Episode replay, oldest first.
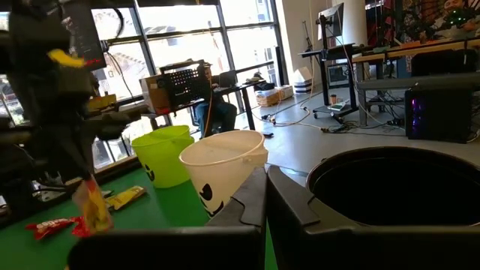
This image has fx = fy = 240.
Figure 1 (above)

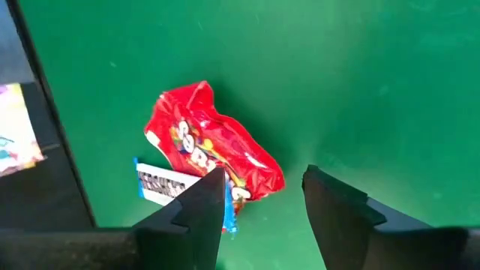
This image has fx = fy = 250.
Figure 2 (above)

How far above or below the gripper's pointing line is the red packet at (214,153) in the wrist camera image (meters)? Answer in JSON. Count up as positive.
{"up_m": 0.004}
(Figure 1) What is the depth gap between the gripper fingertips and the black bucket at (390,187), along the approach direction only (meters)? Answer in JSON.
{"result_m": 0.144}
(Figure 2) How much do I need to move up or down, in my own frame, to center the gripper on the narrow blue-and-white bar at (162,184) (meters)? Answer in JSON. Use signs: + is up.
{"up_m": -0.034}
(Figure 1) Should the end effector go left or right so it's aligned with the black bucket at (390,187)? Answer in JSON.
{"result": "right"}
